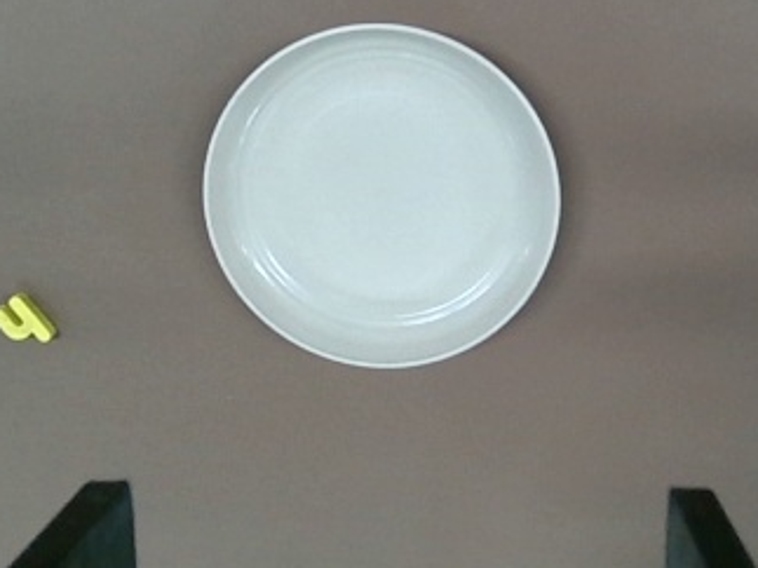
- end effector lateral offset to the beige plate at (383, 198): Left by 0.035m.
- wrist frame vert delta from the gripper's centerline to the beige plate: Up by 0.005m.
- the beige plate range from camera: 0.528m.
